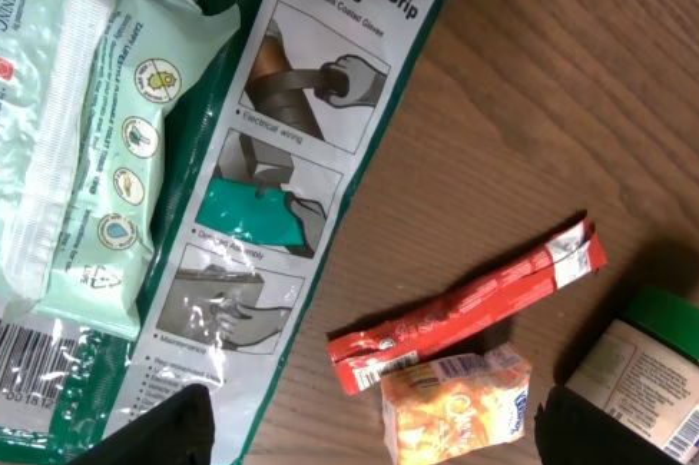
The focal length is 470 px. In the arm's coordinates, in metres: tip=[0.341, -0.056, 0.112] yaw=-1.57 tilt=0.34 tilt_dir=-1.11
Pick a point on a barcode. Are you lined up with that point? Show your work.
Barcode: pixel (15, 358)
Where the gripper would land: (292, 254)
Gap right in the picture ≈ -0.107 m
Gap up in the picture ≈ -0.034 m
Picture right, in the arm's axes = (cos(yaw), sin(yaw)) = (cos(-1.57), sin(-1.57)) = (0.001, -1.000)
Picture up, in the arm's axes = (-sin(yaw), cos(yaw)) = (1.000, 0.001)
Move = gap right × picture right + gap up × picture up = -0.107 × (0.001, -1.000) + (-0.034) × (1.000, 0.001) = (-0.034, 0.107) m
Target = tip + move = (0.341, -0.056) + (-0.034, 0.107) = (0.307, 0.051) m
Distance to move = √((-0.034)² + 0.107²) = 0.112 m
Lined up (within 0.02 m)? 0.112 ≥ 0.02, so no
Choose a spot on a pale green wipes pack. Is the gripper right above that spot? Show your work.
Pale green wipes pack: pixel (161, 43)
Where the gripper would land: (292, 254)
Gap right in the picture ≈ -0.039 m
Gap up in the picture ≈ 0.077 m
Picture right, in the arm's axes = (cos(yaw), sin(yaw)) = (cos(-1.57), sin(-1.57)) = (0.001, -1.000)
Picture up, in the arm's axes = (-sin(yaw), cos(yaw)) = (1.000, 0.001)
Move = gap right × picture right + gap up × picture up = -0.039 × (0.001, -1.000) + 0.077 × (1.000, 0.001) = (0.077, 0.039) m
Target = tip + move = (0.341, -0.056) + (0.077, 0.039) = (0.418, -0.017) m
Distance to move = √(0.077² + 0.039²) = 0.086 m
Lined up (within 0.02 m)? 0.086 ≥ 0.02, so no
